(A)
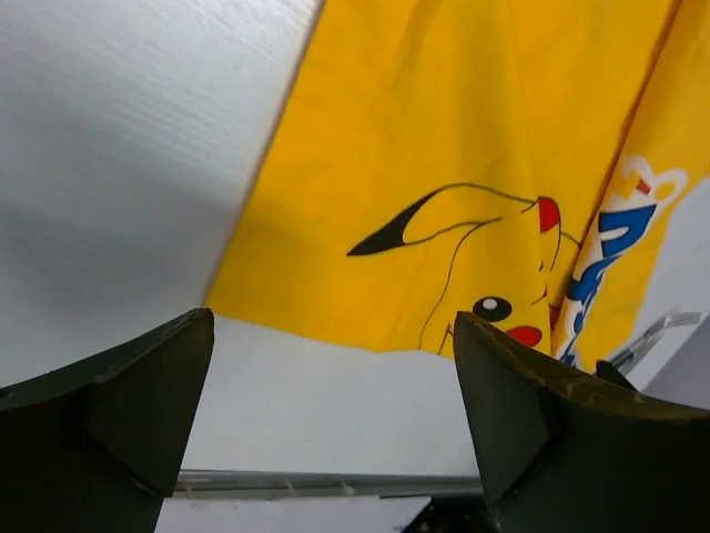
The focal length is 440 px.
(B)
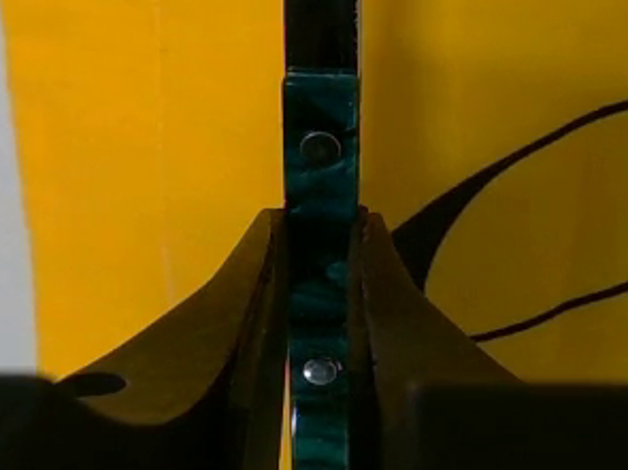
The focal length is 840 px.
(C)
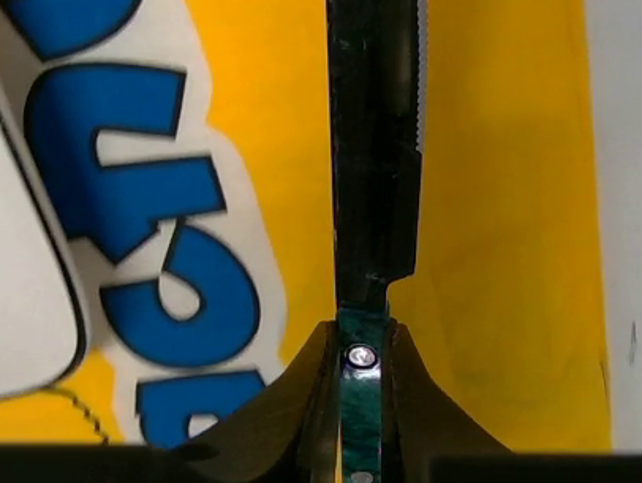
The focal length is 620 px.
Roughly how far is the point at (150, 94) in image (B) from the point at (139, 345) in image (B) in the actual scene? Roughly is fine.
10 centimetres.
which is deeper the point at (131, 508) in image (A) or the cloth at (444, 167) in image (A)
The cloth at (444, 167) in image (A).
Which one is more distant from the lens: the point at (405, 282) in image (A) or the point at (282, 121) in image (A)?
The point at (405, 282) in image (A).
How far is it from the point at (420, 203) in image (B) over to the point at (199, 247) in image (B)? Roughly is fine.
6 centimetres.
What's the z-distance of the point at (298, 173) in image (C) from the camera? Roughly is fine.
17 centimetres.
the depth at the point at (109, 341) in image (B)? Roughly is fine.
22 centimetres.
